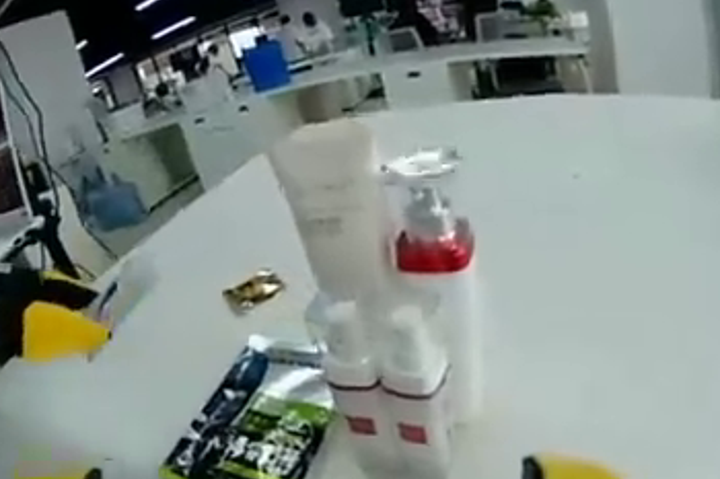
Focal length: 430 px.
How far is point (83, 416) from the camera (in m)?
0.367
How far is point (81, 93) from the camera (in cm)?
388.9
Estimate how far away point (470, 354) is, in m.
0.224
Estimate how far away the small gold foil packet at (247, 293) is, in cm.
48.8
